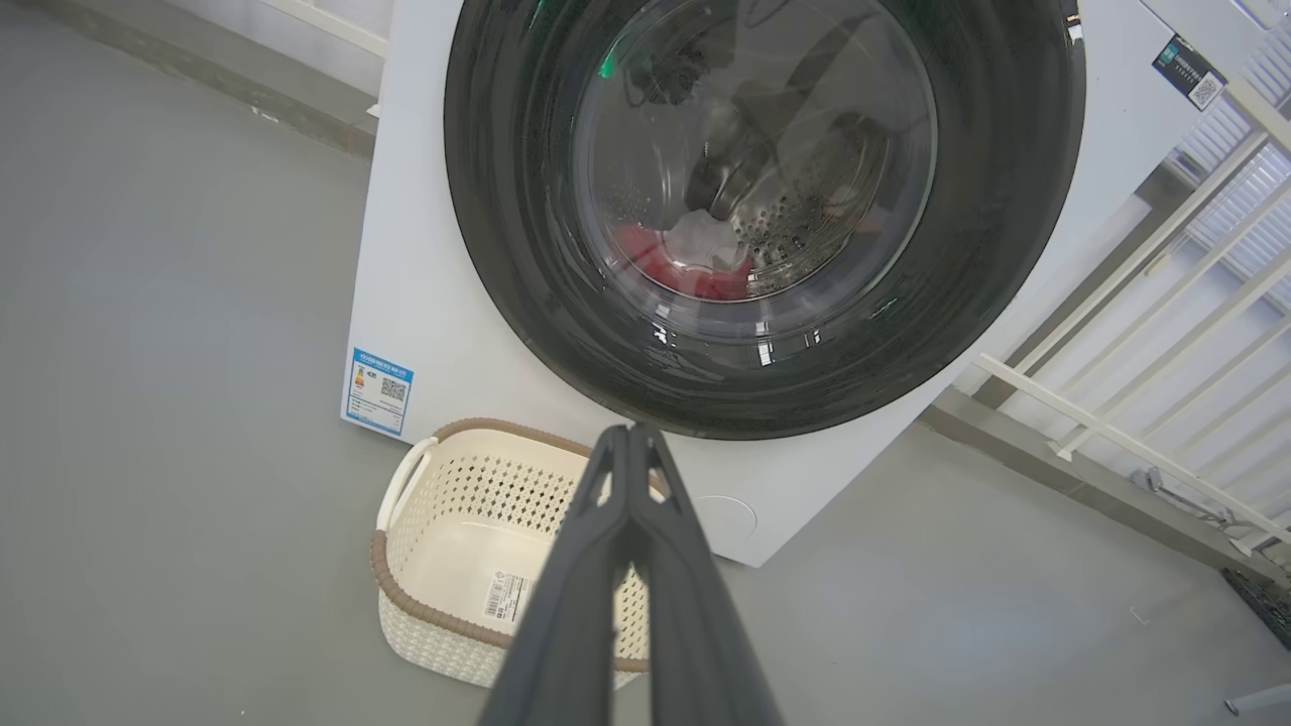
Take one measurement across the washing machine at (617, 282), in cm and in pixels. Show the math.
Physical size ~ 60.7 cm
Edges: (356, 282), (1044, 282)
Size in pixels = 1044 - 356 = 688 px
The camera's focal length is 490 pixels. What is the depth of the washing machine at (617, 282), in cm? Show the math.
Distance from the camera = focal length * physical size / size in pixels = 490 * 60.7 / 688 = 43.2 cm
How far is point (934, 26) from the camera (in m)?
0.307
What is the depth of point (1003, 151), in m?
0.336
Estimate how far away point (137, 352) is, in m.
0.520
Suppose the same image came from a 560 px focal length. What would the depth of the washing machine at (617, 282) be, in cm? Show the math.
Distance from the camera = focal length * physical size / size in pixels = 560 * 60.7 / 688 = 49.4 cm
